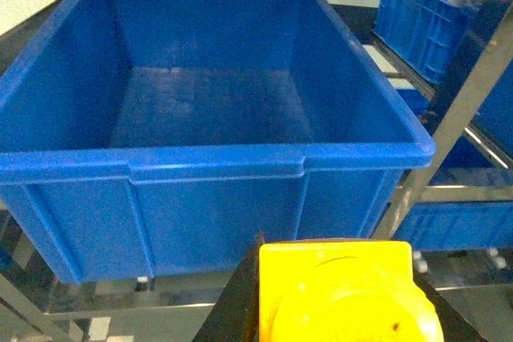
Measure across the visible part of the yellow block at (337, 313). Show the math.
Real size ≈ 3.2 cm
Edge pixels: (259, 313), (436, 313)
Size in pixels = 436 − 259 = 177 px
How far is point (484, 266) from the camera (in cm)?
96.4
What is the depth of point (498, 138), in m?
0.60
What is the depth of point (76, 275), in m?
0.34
